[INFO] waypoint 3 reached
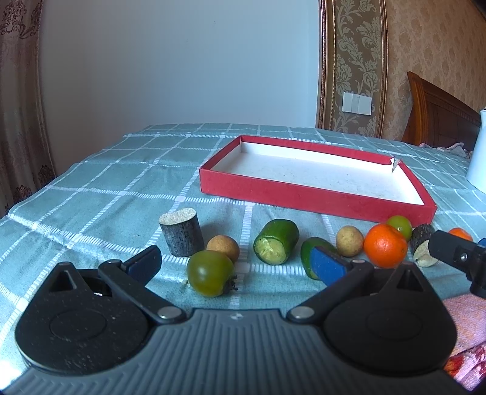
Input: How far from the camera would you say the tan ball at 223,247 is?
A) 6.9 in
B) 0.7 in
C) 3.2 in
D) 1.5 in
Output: A
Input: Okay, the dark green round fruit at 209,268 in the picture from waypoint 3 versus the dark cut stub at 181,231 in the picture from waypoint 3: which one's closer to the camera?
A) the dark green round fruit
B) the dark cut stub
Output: A
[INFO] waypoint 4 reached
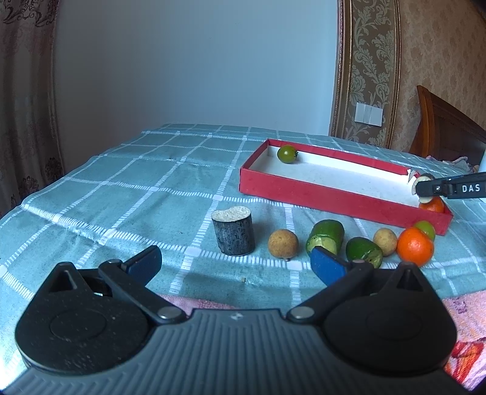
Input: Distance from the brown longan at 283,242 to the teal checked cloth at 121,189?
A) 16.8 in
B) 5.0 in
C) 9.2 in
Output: C
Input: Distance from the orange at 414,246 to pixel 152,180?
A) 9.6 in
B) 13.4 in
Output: B
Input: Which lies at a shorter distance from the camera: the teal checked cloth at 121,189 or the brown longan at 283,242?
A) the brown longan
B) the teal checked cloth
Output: A
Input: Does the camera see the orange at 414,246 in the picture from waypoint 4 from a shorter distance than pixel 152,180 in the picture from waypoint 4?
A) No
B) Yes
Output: B
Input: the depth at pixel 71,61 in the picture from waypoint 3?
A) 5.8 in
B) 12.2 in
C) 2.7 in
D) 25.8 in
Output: D
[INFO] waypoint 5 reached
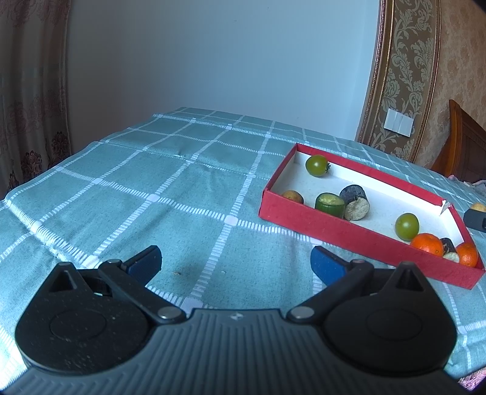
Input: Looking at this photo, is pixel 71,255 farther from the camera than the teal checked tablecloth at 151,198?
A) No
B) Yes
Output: A
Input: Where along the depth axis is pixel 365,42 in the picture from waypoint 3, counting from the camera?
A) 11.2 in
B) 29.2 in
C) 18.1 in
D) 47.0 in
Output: B
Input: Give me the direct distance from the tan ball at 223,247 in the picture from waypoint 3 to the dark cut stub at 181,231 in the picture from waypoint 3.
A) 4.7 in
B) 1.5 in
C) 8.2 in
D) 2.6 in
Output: B
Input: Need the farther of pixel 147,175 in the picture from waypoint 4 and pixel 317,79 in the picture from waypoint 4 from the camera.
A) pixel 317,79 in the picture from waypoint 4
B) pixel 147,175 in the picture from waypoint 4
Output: A
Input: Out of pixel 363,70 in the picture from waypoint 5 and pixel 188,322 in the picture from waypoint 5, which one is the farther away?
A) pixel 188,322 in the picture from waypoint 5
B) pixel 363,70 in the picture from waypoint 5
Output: B
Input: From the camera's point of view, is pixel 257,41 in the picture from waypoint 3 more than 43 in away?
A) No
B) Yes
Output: A
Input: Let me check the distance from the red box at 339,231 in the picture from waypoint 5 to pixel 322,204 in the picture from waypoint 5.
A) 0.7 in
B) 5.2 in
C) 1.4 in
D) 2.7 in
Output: C
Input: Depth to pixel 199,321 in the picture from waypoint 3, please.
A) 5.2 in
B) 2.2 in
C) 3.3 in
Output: B
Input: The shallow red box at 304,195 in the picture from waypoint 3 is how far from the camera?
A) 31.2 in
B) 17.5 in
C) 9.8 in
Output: C
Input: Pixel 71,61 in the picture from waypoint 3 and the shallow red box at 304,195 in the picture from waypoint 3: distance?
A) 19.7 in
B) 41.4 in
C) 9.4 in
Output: B
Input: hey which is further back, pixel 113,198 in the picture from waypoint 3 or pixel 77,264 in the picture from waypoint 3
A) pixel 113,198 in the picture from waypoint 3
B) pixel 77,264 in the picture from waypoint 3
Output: A
